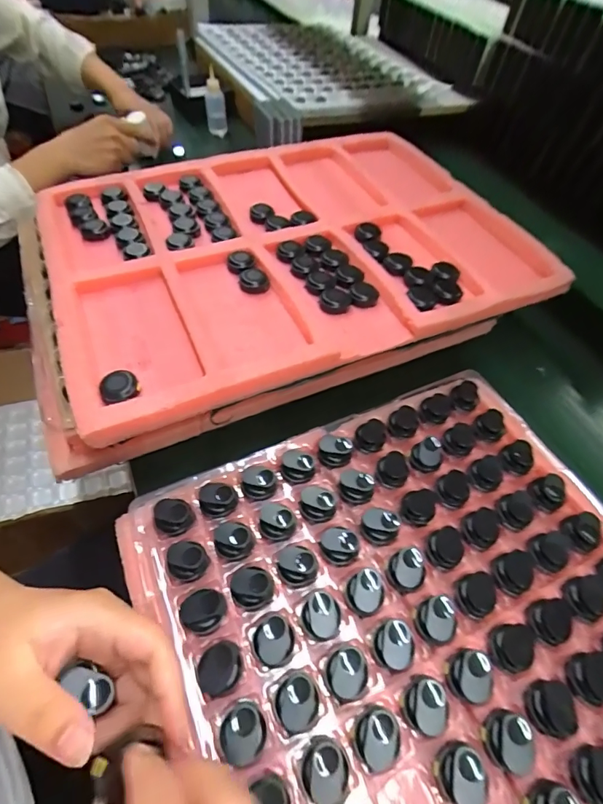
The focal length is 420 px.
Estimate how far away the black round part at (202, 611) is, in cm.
28.8
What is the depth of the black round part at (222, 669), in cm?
26.9
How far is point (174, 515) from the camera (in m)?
0.325
